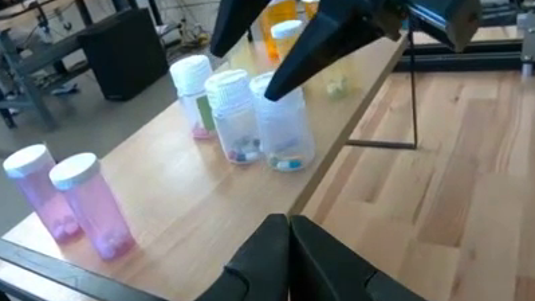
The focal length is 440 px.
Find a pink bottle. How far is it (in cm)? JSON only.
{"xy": [78, 179], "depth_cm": 23.1}
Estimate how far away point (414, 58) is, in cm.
69.4
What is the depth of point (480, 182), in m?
0.45
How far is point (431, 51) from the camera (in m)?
0.70
